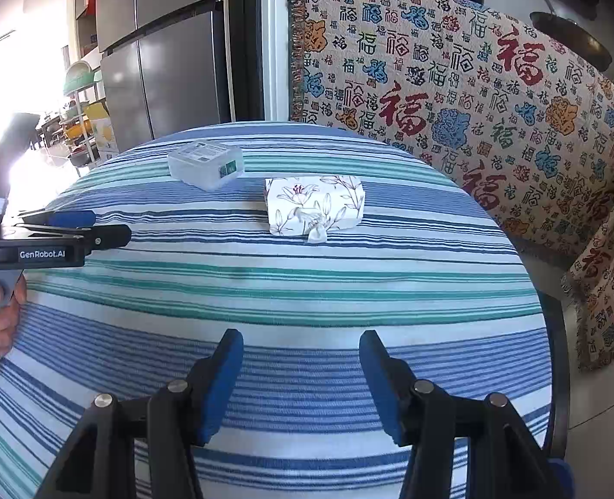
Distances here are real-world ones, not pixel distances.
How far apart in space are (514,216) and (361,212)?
581mm

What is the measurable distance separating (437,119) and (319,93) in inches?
11.27

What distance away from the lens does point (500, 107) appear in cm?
39.5

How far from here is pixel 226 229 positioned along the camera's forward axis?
0.21 metres

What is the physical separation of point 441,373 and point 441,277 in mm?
78

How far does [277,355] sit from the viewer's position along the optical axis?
0.13m

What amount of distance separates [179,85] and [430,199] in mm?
831

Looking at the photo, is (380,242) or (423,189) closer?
(380,242)

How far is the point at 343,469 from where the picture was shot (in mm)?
90

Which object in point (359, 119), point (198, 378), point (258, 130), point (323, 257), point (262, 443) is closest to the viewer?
point (198, 378)

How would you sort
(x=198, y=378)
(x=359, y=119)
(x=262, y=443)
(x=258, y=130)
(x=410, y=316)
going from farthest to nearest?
(x=359, y=119) → (x=258, y=130) → (x=410, y=316) → (x=262, y=443) → (x=198, y=378)

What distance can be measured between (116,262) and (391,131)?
23.52 inches

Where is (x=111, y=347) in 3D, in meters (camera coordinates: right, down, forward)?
(-0.121, 0.059, 0.123)

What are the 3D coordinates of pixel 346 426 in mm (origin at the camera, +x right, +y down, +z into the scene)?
(20, 85, 107)

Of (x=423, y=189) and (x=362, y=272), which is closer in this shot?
(x=362, y=272)

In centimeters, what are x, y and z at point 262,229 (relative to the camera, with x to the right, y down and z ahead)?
(-3.6, -1.6, 21.0)

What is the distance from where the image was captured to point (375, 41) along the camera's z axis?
43.3 centimetres

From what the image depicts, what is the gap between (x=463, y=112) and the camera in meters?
0.45

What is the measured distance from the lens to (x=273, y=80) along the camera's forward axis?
55.7 centimetres

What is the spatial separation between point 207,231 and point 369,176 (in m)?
0.19

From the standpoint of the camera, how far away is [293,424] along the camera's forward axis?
107mm

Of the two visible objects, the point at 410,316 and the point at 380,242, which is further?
the point at 380,242

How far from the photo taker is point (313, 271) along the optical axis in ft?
0.59
